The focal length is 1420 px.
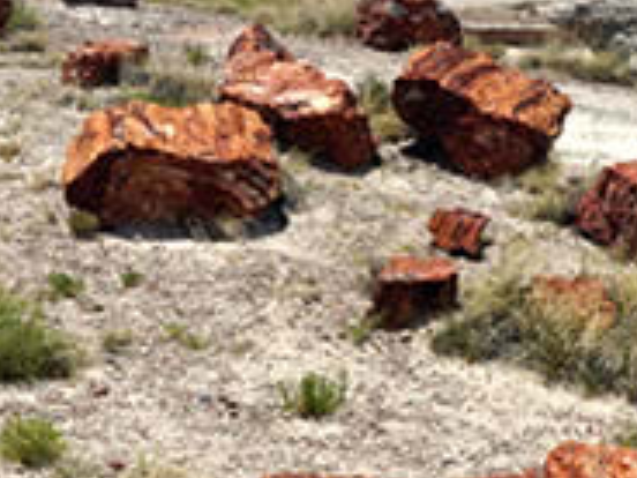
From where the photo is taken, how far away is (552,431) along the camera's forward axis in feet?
27.5

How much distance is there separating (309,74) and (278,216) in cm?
292

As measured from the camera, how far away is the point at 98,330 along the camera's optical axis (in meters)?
9.80

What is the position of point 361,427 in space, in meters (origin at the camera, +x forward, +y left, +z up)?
(8.32, -0.26, -1.12)

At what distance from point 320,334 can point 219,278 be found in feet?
4.23

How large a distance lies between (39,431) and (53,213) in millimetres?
4599

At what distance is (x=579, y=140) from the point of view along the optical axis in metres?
15.7

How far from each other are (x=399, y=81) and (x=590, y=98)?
494 centimetres

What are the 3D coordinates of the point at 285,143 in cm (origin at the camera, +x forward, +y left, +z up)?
(1405, 30, 92)

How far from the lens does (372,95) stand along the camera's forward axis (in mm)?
16182

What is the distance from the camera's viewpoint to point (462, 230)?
38.1 feet

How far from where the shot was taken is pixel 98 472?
7504 mm

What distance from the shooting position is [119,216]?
1198 cm

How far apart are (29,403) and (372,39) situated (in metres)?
13.3

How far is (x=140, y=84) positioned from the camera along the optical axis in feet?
53.6

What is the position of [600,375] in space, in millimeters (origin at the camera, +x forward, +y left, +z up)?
(9065, -1839, -891)

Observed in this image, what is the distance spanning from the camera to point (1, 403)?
27.9 ft
